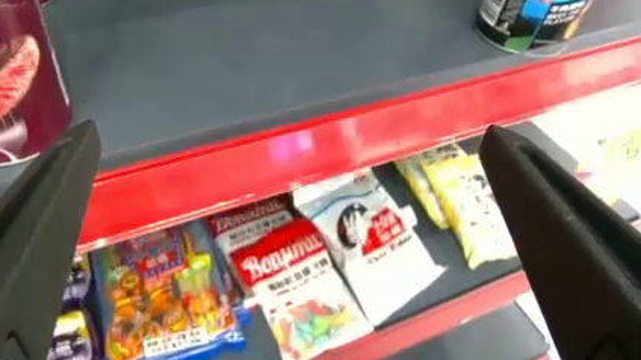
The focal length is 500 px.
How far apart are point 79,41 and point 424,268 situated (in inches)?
21.63

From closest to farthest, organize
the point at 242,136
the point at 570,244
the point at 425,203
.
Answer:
the point at 570,244 → the point at 242,136 → the point at 425,203

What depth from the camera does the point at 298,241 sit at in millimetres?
670

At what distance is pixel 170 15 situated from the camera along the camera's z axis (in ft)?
1.132

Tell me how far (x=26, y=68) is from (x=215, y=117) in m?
0.101

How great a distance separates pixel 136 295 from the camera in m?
0.590

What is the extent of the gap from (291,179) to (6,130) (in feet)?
0.492

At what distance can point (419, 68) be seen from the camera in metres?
0.322

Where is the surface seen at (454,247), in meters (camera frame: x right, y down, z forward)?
(0.196, 0.100, 0.761)

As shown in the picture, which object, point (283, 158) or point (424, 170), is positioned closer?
point (283, 158)

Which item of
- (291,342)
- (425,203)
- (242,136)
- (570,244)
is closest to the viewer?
(570,244)

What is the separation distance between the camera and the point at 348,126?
0.936ft

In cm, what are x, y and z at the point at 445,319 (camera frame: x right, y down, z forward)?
(17.2, 19.6, 72.0)

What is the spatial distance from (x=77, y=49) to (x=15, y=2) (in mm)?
124

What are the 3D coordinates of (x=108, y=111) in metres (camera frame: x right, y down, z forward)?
(-0.121, -0.039, 0.265)

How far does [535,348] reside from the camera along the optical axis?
3.562 feet

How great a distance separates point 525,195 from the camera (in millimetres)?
107

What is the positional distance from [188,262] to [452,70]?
1.465ft

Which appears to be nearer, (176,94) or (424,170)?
(176,94)

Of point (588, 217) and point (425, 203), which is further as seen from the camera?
point (425, 203)

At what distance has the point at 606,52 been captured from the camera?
365 millimetres

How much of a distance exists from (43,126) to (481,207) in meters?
0.688

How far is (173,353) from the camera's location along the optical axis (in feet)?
1.830
